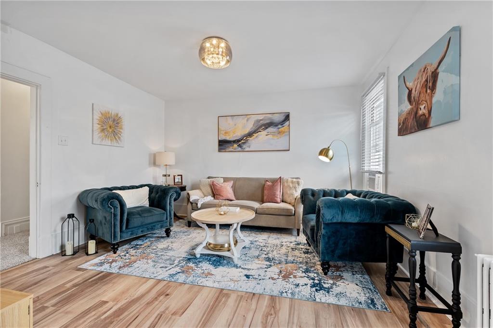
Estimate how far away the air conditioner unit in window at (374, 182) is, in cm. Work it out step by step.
Edge pixels: (363, 182), (383, 182)
True span ≈ 31.1 cm
Span in pixels = 383 - 363 = 20 px
Focal length ≈ 230 px
Distance from the camera = focal length * true span / span in pixels = 230 * 31.1 / 20 = 357.6 cm
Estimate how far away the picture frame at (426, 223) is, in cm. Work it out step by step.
Edge pixels: (432, 206), (419, 237)
True span ≈ 23.9 cm
Span in pixels = sqrt((432 - 419)^2 + (237 - 206)^2) = 34 px
Distance from the camera = focal length * true span / span in pixels = 230 * 23.9 / 34 = 161.7 cm
